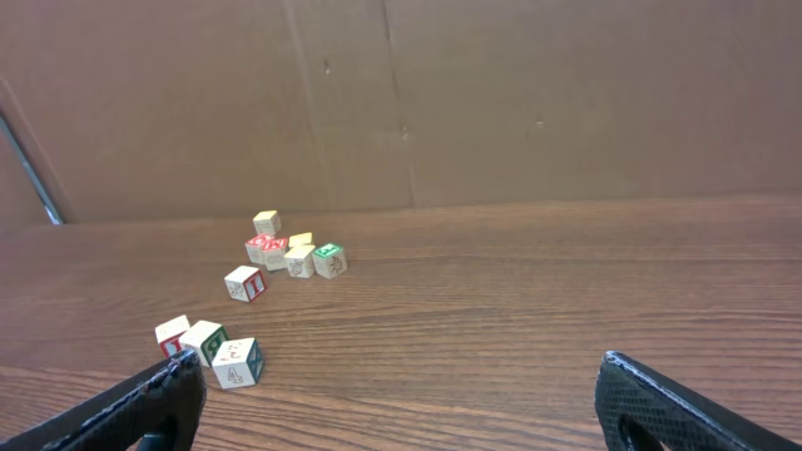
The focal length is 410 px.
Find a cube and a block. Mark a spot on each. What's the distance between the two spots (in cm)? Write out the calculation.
Cube: pixel (246, 283), depth ≈ 47.0 cm
Block: pixel (238, 363), depth ≈ 34.3 cm
Gap in the image plane ≈ 6.4 cm
Depth gap = 47.0 − 34.3 = 12.7 cm
Total distance = √(gap in the image plane² + depth gap²) = √(6.4² + 12.7²) = 14.2 cm
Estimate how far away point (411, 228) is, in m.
0.587
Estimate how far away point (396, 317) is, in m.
0.410
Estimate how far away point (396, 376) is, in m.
0.341
